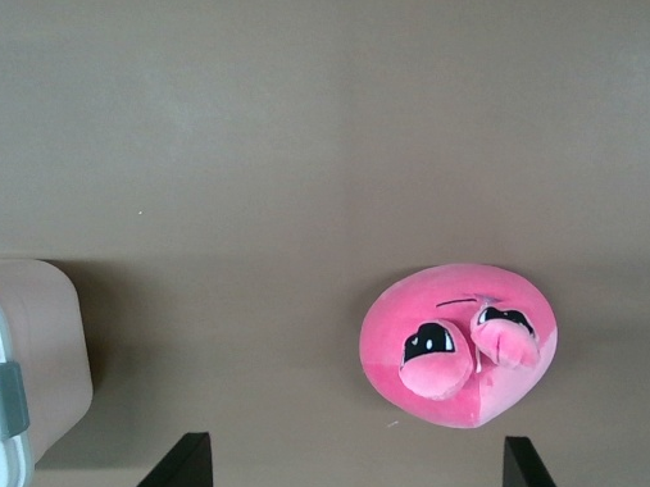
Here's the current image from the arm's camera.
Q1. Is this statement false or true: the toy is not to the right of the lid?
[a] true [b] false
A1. b

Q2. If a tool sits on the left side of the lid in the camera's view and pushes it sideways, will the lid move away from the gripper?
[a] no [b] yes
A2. a

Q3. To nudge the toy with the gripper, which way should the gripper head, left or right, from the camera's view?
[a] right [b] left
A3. a

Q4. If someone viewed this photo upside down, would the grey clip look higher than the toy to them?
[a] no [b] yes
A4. b

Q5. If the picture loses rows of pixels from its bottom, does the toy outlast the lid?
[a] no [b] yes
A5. b

